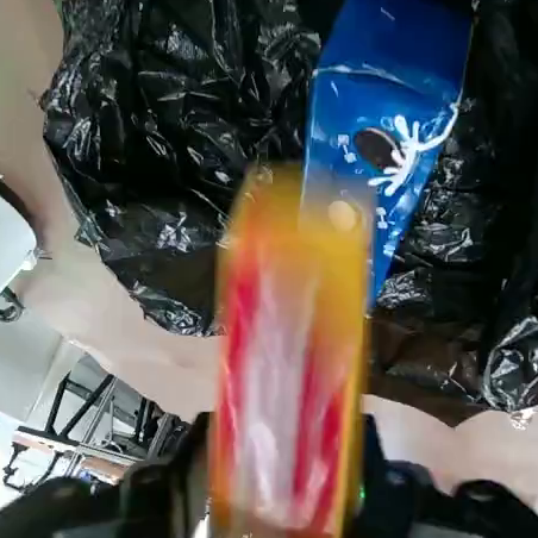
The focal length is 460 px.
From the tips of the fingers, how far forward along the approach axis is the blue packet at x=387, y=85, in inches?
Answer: 1.0 inches.
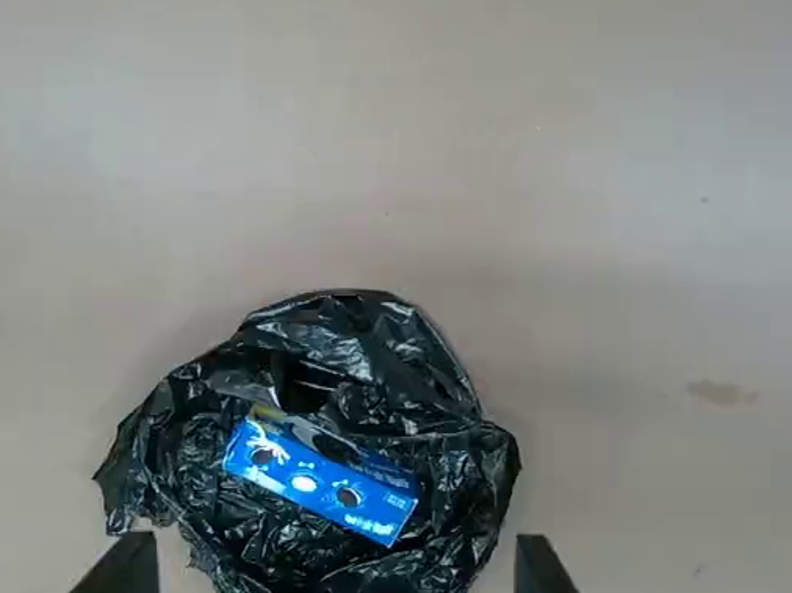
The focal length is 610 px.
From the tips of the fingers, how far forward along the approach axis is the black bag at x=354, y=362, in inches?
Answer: 13.2 inches.
